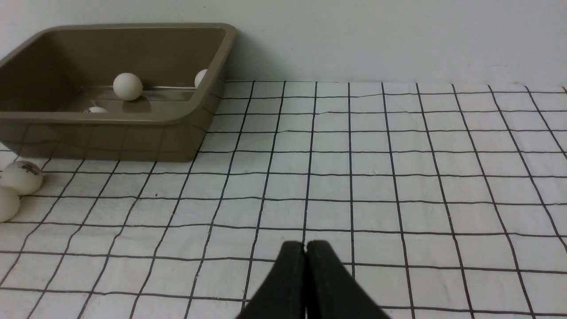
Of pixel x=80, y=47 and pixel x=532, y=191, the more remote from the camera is pixel x=80, y=47.
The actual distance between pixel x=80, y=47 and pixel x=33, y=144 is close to 0.183 m.
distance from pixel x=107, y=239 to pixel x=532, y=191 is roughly 0.442 m
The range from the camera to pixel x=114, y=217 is 0.437 m.
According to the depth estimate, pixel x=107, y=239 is 0.415 m from the camera.
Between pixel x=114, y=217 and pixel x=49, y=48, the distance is 0.316 m.
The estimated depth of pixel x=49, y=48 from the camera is 0.587 m.
